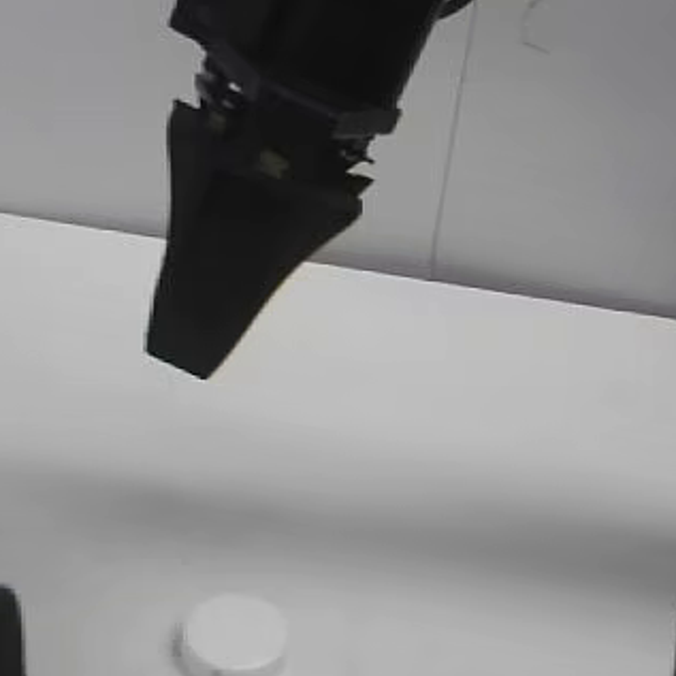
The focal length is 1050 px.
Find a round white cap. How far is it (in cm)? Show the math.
Pixel: (231, 645)
Edge pixels: (178, 645), (286, 645)
Apparent span = 286 - 178 = 108 px
Actual span ≈ 3.9 cm
Distance from the camera = focal length · actual span / apparent span = 1050 · 3.9 / 108 = 37.9 cm
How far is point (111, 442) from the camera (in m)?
0.484
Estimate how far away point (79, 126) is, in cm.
68.6
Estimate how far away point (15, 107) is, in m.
0.687
